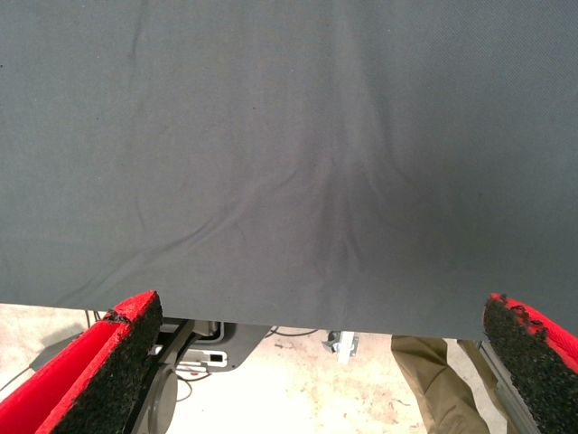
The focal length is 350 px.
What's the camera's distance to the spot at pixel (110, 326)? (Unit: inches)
3.1
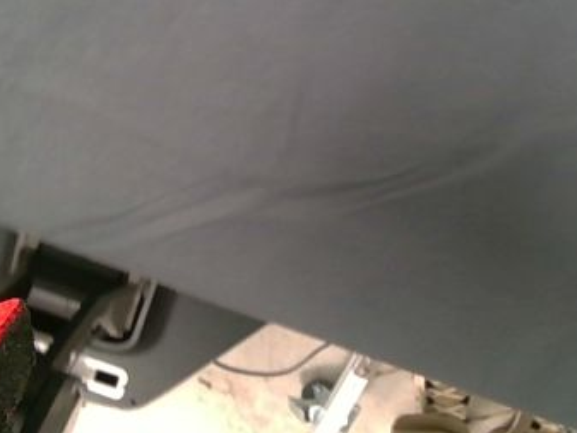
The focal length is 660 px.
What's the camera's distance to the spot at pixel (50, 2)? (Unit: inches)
9.9
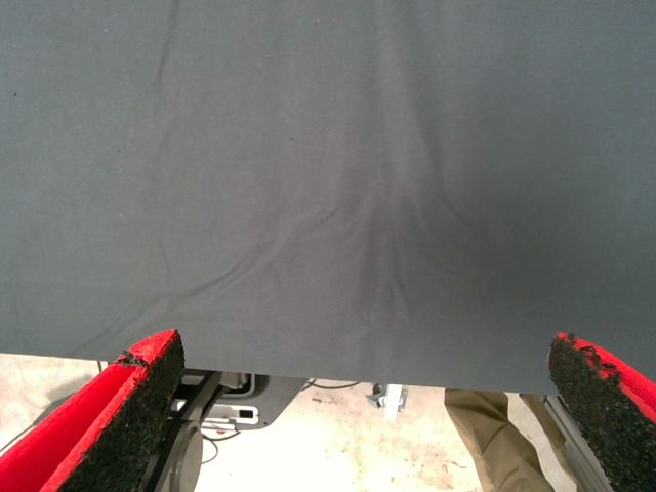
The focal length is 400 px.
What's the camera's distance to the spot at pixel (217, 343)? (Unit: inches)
12.2
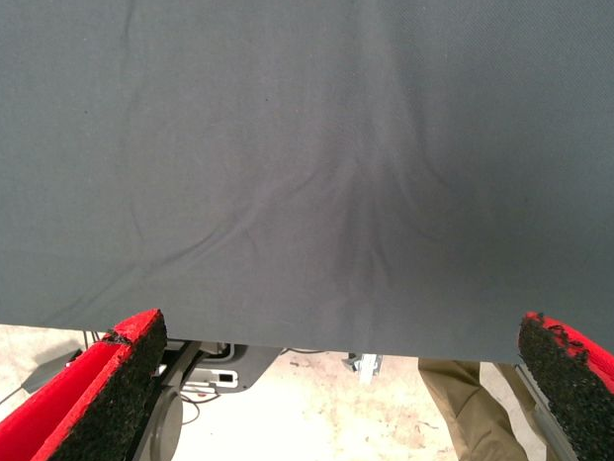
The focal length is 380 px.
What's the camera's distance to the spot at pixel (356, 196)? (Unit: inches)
9.9
